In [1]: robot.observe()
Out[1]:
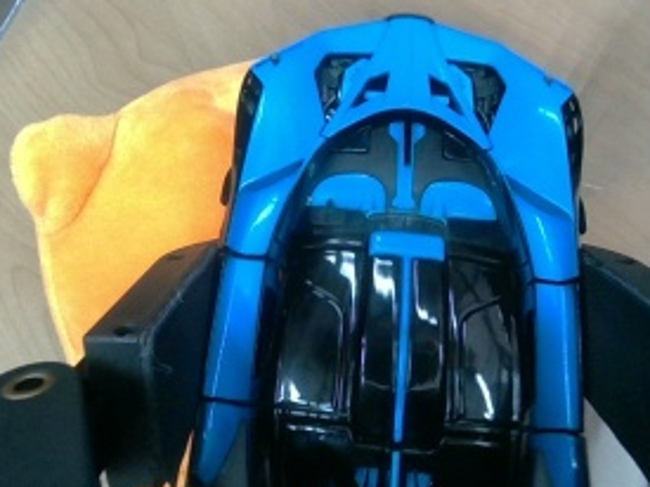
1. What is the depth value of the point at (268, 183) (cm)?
It's 8.6 centimeters away.
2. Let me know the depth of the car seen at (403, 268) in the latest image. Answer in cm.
Approximately 8.0 centimeters.
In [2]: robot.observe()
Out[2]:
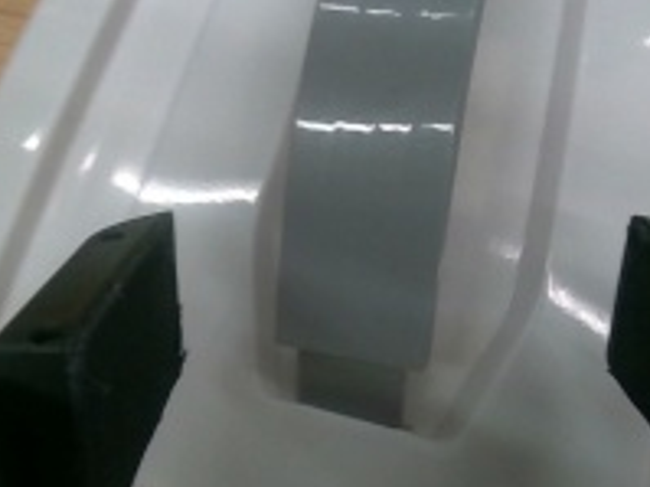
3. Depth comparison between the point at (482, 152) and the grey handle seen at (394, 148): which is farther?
I think the point at (482, 152).
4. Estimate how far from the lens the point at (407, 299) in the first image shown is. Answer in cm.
The depth is 7.9 centimeters.
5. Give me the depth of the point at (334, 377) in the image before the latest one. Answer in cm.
Looks like 7.8 centimeters.
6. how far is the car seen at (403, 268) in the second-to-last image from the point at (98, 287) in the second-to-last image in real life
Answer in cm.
About 8.8 centimeters.
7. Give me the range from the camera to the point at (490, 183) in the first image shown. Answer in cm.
Looks like 8.5 centimeters.
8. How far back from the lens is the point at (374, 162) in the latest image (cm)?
Estimated at 10.4 centimeters.
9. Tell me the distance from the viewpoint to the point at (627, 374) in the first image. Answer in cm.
Close to 7.4 centimeters.
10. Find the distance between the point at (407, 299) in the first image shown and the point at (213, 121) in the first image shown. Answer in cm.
Roughly 7.6 centimeters.
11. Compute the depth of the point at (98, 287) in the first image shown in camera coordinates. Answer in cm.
The camera is 13.2 centimeters from the point at (98, 287) in the first image shown.
